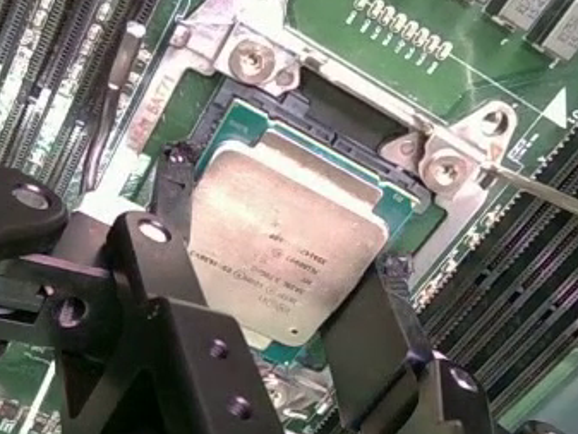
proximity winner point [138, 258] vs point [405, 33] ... point [138, 258]
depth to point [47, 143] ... 14 centimeters
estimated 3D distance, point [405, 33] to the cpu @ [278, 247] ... 5 centimeters
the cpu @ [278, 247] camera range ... 15 centimeters
